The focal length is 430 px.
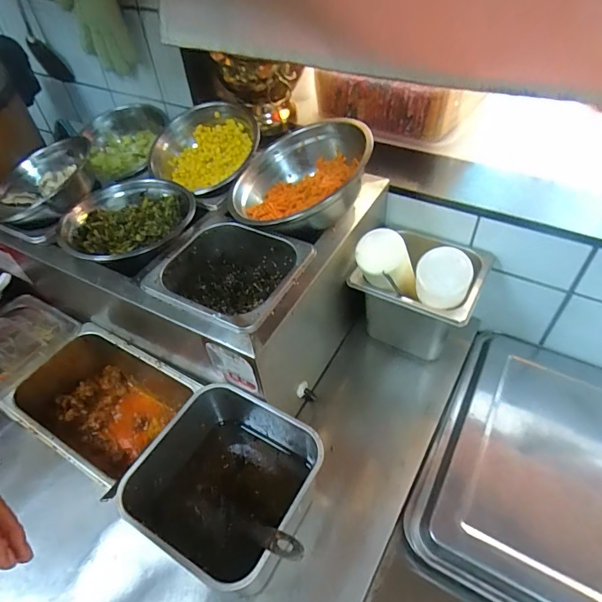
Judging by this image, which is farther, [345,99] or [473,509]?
[345,99]

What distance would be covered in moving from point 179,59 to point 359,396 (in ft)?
2.021

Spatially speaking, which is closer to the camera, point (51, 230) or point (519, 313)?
point (51, 230)

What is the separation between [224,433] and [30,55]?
90.3 centimetres

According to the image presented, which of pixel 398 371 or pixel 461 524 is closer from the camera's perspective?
pixel 461 524

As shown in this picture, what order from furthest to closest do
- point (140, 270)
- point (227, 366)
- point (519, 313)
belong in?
1. point (519, 313)
2. point (140, 270)
3. point (227, 366)

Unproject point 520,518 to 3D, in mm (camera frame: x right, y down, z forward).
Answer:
(265, 262, 518)

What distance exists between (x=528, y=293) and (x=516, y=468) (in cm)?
25.7

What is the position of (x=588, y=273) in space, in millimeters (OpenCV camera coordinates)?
(396, -38, 591)

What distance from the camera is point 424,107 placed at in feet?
2.268

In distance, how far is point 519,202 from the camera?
79.5 cm

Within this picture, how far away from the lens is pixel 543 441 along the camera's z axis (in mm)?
589

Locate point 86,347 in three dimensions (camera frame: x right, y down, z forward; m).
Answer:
(-0.326, 0.071, 0.652)

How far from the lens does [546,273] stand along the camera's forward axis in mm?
621

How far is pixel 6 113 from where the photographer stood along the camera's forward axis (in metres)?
0.705

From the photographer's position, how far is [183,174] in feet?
2.332

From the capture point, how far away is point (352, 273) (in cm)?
62.9

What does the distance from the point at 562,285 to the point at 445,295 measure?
20.7 cm

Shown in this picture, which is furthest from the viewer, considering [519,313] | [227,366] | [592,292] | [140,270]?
[519,313]

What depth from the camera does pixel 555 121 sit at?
0.726 m

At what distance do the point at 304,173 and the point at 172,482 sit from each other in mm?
476

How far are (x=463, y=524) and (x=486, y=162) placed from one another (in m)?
0.589

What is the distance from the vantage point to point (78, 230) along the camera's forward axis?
609 millimetres
